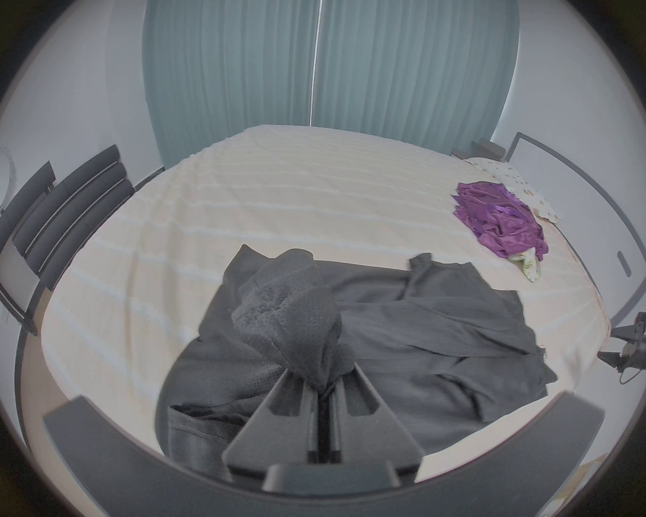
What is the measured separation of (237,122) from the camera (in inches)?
46.53

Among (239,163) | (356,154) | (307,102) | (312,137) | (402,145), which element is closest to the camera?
(239,163)

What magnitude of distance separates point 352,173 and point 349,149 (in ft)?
0.892

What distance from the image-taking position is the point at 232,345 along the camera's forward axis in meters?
0.128

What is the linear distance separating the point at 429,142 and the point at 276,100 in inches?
53.25

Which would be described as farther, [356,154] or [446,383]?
[356,154]

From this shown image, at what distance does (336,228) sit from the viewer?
0.270m

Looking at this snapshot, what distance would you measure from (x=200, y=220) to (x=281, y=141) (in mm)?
567

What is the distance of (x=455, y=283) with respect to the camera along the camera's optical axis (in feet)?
0.650

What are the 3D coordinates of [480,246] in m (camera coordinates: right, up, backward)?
(0.335, 0.025, -0.289)

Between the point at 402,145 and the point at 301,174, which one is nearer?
the point at 301,174

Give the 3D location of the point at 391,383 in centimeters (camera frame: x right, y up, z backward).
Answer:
(5.5, -9.9, -11.5)

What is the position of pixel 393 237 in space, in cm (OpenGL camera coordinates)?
(11.4, 3.4, -26.9)

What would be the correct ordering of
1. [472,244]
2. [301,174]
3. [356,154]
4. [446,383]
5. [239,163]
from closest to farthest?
1. [446,383]
2. [472,244]
3. [301,174]
4. [239,163]
5. [356,154]

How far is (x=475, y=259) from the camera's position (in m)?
0.261

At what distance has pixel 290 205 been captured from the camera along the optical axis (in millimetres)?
301

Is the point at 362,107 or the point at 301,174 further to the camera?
the point at 362,107

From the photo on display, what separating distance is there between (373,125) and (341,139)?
0.755m

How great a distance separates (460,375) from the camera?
11.1cm

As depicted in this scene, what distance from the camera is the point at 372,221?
29.2 cm

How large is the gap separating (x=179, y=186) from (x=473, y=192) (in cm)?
78.4

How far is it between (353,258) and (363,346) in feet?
0.385

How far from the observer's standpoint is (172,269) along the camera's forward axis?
7.27 inches
